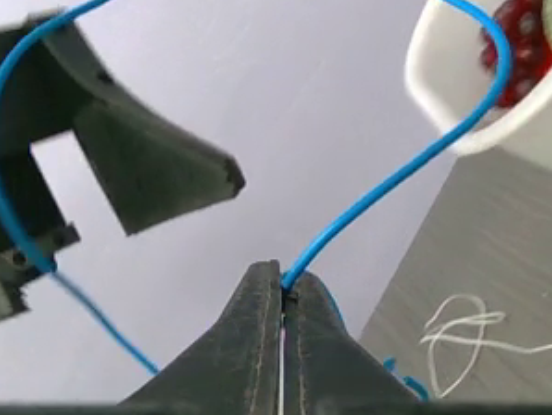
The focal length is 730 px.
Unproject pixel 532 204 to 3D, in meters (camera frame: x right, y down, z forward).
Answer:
(0.209, -0.002, 0.583)

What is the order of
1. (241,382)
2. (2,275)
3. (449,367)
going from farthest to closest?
(449,367)
(2,275)
(241,382)

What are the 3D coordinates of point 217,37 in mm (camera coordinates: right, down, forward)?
(-62, -183, 782)

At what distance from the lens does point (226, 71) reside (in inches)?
31.15

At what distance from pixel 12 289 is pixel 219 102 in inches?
24.40

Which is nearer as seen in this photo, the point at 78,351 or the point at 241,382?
the point at 241,382

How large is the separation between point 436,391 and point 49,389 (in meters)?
0.482

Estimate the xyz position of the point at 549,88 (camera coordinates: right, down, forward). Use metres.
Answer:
(0.125, -0.055, 0.326)

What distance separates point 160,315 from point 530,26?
1.732ft

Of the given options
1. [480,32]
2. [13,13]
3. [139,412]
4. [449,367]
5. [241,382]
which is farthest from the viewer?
[13,13]

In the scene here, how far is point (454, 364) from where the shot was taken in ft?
1.911

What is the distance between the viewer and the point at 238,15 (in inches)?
30.70

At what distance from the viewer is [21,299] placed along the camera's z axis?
19.5cm

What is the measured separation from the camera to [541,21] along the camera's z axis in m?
0.502

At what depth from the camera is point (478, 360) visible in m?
0.554

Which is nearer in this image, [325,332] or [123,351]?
[325,332]

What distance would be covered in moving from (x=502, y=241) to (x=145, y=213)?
39.0 centimetres

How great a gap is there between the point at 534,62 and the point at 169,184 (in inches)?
13.00

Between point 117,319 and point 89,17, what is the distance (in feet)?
1.107

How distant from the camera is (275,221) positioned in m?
0.833

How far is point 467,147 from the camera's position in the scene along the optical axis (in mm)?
385

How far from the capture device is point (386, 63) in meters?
0.806

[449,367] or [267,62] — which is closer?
[449,367]
